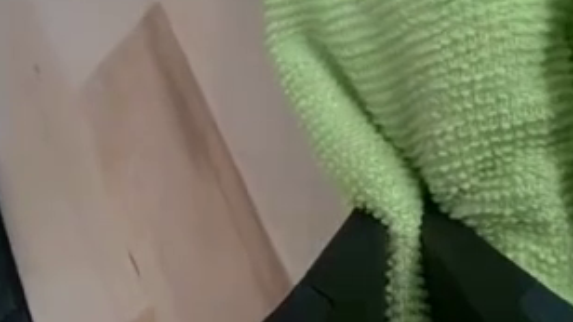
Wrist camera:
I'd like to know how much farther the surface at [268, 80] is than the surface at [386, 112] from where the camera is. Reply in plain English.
Depth-wise, the surface at [268, 80] exceeds the surface at [386, 112] by 2.7 centimeters.
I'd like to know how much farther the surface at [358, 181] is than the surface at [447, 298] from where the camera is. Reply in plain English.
Depth-wise, the surface at [358, 181] exceeds the surface at [447, 298] by 2.5 centimeters.
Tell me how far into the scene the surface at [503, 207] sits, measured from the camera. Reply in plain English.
From where the picture was taken, the surface at [503, 207] is about 9.0 centimeters away.
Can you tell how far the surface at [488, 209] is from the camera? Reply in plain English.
The surface at [488, 209] sits 9.1 centimeters from the camera.
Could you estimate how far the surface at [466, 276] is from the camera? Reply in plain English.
In this image, the depth of the surface at [466, 276] is roughly 7.5 centimeters.
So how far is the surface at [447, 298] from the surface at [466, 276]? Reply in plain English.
The surface at [447, 298] and the surface at [466, 276] are 0.4 centimeters apart.
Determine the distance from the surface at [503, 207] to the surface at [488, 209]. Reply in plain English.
distance from the surface at [503, 207] to the surface at [488, 209] is roughly 0.2 centimeters
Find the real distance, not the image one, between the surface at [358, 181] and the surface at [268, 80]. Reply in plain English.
Between the surface at [358, 181] and the surface at [268, 80], the distance is 3.9 centimeters.
